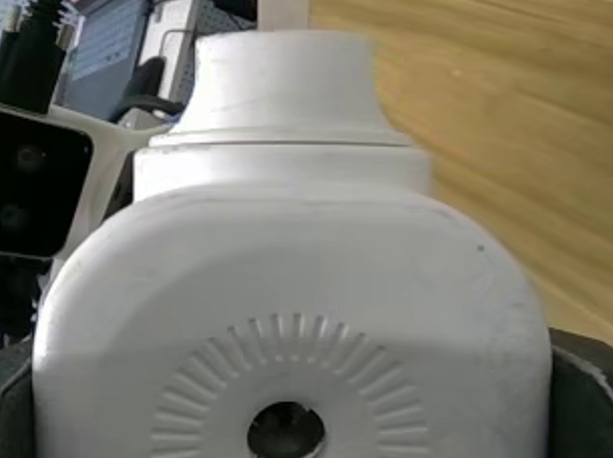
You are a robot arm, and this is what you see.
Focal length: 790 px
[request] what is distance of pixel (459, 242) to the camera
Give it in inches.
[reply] Maybe 3.3 in.
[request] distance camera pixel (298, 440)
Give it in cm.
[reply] It's about 8.7 cm away.
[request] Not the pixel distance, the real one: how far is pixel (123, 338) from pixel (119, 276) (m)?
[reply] 0.007 m or so.
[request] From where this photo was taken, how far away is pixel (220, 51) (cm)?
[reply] 9.2 cm or so.
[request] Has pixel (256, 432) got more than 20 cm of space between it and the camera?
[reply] No
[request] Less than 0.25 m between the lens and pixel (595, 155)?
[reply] No
